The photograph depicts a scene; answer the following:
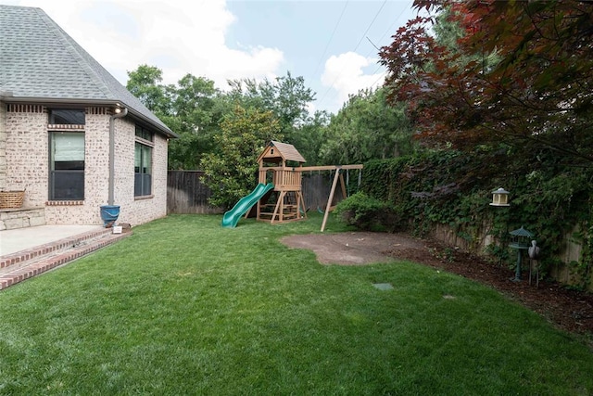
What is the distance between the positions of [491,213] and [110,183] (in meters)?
8.42

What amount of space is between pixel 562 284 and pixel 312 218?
8.22m

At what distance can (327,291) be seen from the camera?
12.5ft

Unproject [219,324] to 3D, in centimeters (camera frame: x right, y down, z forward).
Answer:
(-72, 117, 287)

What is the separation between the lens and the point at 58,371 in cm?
211

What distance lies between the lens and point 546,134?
269 centimetres

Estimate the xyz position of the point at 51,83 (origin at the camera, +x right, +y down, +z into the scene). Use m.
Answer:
(-5.97, -2.80, 7.52)

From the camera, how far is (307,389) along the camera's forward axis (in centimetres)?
202

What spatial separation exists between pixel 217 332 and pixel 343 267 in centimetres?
262

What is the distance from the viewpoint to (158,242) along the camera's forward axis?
6.47 meters

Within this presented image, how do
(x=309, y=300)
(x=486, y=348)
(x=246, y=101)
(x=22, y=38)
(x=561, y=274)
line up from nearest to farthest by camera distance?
(x=486, y=348), (x=309, y=300), (x=561, y=274), (x=22, y=38), (x=246, y=101)

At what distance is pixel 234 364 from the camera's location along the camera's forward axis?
7.44 ft

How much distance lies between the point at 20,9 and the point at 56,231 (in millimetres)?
7364

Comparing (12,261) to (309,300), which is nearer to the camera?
(309,300)

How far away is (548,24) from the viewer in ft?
5.27

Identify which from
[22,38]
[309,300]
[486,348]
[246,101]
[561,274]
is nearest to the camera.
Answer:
[486,348]

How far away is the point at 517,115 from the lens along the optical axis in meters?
2.33

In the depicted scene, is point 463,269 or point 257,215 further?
point 257,215

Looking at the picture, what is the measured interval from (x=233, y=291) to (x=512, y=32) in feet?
11.3

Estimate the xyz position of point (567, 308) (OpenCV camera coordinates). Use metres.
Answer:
(3.04, 1.24, 3.46)

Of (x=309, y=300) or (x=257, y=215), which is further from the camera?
(x=257, y=215)

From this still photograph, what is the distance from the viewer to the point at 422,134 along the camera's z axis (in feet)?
11.0

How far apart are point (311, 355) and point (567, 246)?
12.9 feet
